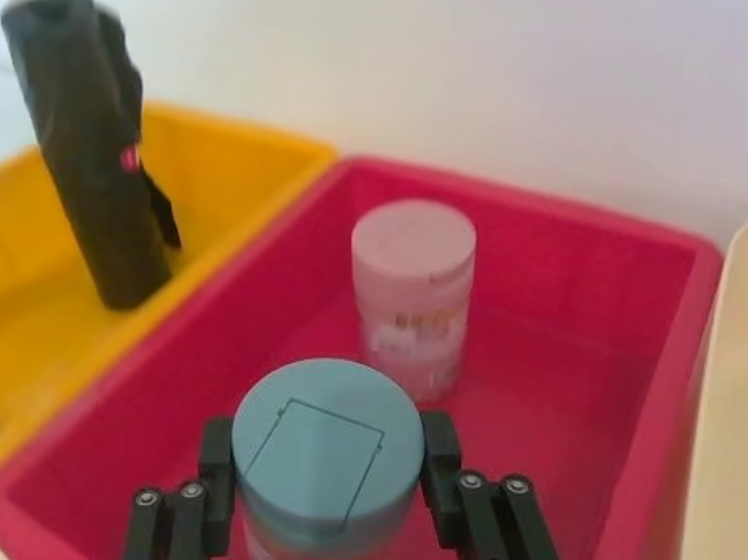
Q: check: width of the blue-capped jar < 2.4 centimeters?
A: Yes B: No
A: B
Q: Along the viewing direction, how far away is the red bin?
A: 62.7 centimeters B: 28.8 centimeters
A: B
